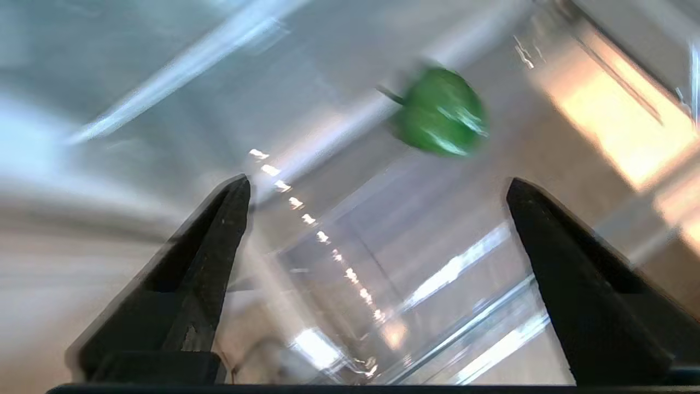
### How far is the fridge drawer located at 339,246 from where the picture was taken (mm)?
400 millimeters

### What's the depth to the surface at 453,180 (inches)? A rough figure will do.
16 inches

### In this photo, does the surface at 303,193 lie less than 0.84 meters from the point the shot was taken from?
yes

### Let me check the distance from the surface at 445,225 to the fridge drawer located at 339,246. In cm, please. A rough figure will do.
12 centimeters

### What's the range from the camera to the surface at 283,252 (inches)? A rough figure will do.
15 inches

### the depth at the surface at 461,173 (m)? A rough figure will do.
0.41 meters

